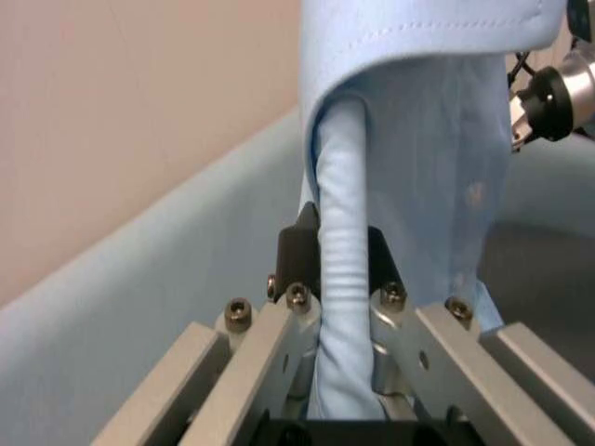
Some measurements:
Check whether the distance from the camera to pixel x=170, y=215 exceeds 50 inches.
[a] No
[b] Yes
a
What's the range from the camera to pixel x=77, y=162?
[a] 13.7 inches
[b] 6.8 inches
[c] 19.4 inches
[d] 9.6 inches
c
Estimate the distance that separates pixel x=170, y=215 and pixel x=200, y=34.
[a] 11.4 inches
[b] 20.7 inches
a
